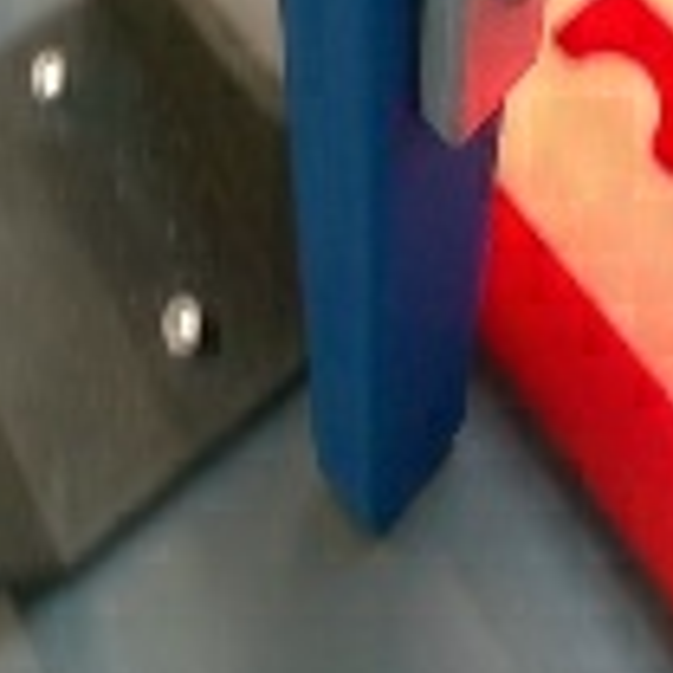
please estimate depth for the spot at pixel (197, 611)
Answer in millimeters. 238 mm.
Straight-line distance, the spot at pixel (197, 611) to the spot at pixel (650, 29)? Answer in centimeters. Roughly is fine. 15 cm.
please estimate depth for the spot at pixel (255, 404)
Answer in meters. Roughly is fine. 0.25 m.
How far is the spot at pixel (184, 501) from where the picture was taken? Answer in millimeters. 248 mm.
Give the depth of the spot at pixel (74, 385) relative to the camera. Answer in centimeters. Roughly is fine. 25 cm.
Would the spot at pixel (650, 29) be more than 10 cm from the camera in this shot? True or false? True.
